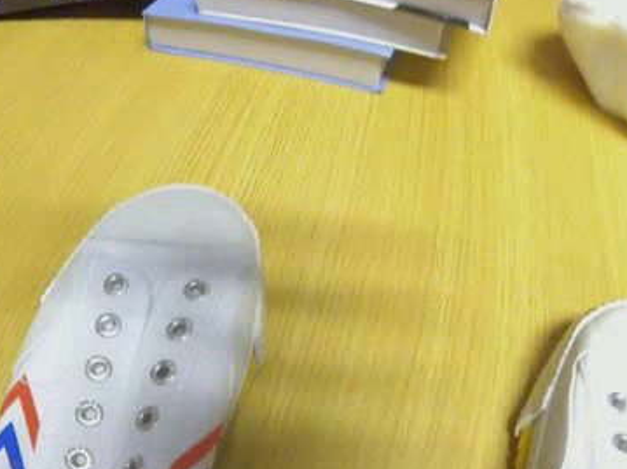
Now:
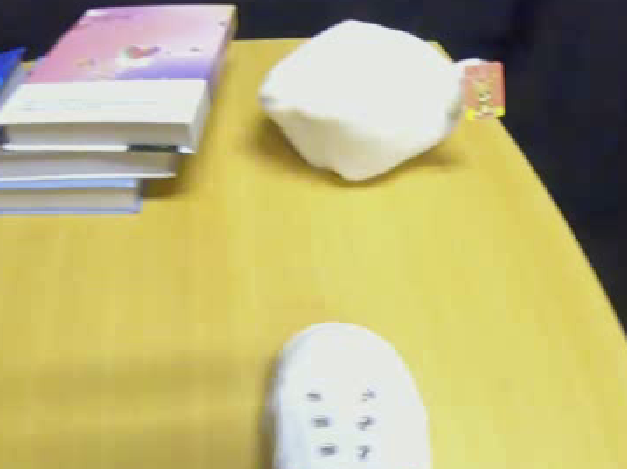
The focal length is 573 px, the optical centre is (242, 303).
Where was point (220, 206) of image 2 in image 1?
[484, 116]
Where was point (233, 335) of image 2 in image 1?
[490, 275]
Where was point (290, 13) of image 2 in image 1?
out of view
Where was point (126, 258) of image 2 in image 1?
[359, 144]
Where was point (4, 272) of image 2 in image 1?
[188, 126]
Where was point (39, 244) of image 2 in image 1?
[243, 103]
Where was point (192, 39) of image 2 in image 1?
out of view
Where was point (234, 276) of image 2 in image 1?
[499, 202]
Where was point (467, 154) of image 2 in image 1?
out of view
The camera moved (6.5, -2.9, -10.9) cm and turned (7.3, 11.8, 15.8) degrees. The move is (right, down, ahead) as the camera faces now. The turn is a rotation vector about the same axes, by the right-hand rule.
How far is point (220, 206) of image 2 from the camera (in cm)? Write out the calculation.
In image 1: (484, 116)
Lens distortion: too large to triangulate
Estimated depth: about 46.5 cm
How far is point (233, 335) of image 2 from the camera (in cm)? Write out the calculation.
In image 1: (490, 275)
Lens distortion: too large to triangulate
Estimated depth: about 38.0 cm
